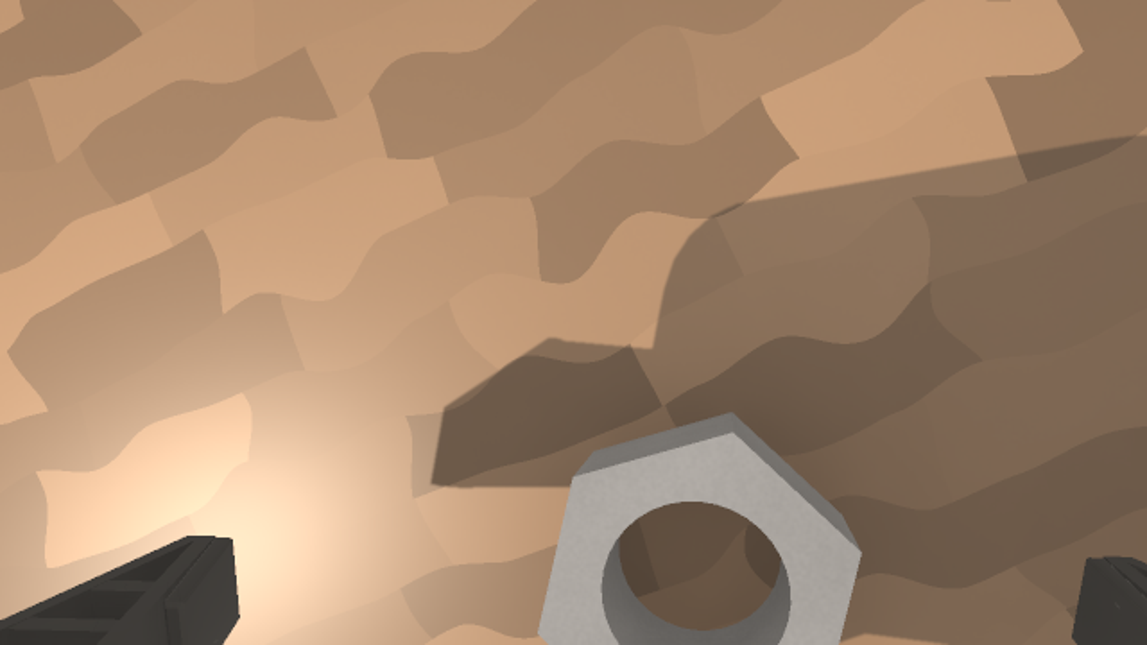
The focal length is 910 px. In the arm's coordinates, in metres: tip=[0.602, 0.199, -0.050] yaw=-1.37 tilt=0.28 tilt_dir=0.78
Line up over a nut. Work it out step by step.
Nut: pixel (708, 475)
Going straight down, the gripper lands at: (667, 533)
Gap right in the picture: about 0.006 m
Gap up in the picture: about 0.014 m
Picture right, in the arm's axes = (cos(yaw), sin(yaw)) = (cos(-1.37), sin(-1.37)) = (0.199, -0.980)
Picture up, in the arm's axes = (-sin(yaw), cos(yaw)) = (0.980, 0.199)
Move = gap right * picture right + gap up * picture up = 0.006 * (0.199, -0.980) + 0.014 * (0.980, 0.199) = (0.015, -0.003) m
Goal = tip + move = (0.602, 0.199) + (0.015, -0.003) = (0.617, 0.196) m
Length of the move = sqrt(0.015^2 + (-0.003)^2) = 0.015 m
Lined up before moving (within 0.02 m)? 0.015 < 0.02, so yes
